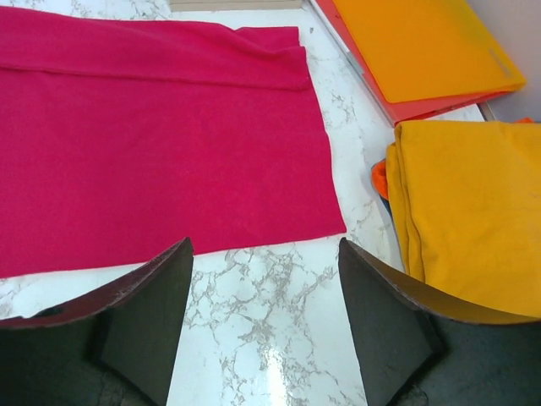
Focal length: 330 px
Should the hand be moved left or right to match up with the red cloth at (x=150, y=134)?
Left.

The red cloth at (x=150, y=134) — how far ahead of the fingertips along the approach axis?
Roughly 23.1 centimeters.

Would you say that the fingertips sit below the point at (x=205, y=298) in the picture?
No.

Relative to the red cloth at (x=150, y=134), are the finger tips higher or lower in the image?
Lower.

